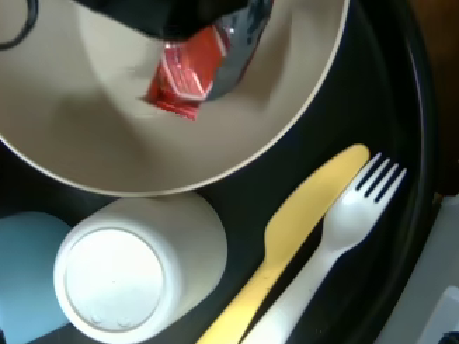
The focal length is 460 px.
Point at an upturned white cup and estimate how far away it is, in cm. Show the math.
Position in the image: (112, 280)
Edges: (105, 208), (176, 319)
Size in pixels = sqrt((176 - 105)^2 + (319 - 208)^2) = 132 px
True size ≈ 5.7 cm
Depth = focal length * true size / size in pixels = 460 * 5.7 / 132 = 19.9 cm
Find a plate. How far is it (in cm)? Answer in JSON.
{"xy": [86, 132], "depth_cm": 26.5}
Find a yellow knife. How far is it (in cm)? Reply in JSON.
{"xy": [265, 273], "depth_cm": 26.2}
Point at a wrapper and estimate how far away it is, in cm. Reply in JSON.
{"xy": [195, 69], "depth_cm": 20.5}
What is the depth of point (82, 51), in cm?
27.4
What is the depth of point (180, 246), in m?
0.201
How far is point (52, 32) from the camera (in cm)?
27.1
